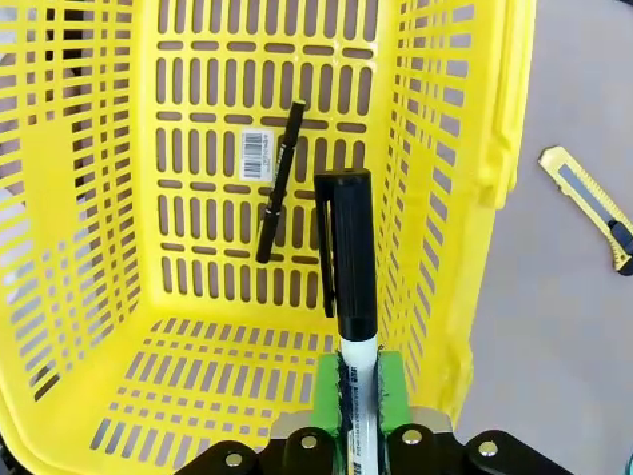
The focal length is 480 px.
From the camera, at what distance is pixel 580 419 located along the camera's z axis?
0.432 metres

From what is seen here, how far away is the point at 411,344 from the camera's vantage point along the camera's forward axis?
9.65 inches

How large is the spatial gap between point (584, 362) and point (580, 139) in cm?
21.8

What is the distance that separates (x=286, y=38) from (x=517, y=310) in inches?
11.44

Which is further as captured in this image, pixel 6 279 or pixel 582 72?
pixel 582 72

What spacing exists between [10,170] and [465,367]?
249mm

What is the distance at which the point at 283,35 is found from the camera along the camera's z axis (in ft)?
1.051

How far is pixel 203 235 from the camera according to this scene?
38.2cm

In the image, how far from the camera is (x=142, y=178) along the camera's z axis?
36.7 centimetres

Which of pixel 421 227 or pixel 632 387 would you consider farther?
pixel 632 387

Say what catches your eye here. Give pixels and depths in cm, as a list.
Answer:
- slim black pen [279,183]: 34.9 cm
- black cap [355,311]: 13.4 cm
- basket [54,178]: 26.4 cm

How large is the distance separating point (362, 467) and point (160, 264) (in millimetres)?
294

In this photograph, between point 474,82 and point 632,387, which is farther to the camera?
point 632,387

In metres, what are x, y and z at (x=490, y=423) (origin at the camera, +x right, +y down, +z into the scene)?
(0.173, 0.188, 0.439)

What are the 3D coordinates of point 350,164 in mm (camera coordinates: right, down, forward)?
(25, -53, 350)

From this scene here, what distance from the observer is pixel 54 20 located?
23.2 cm

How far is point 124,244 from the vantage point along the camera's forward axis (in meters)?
0.360

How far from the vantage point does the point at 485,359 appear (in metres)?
0.411
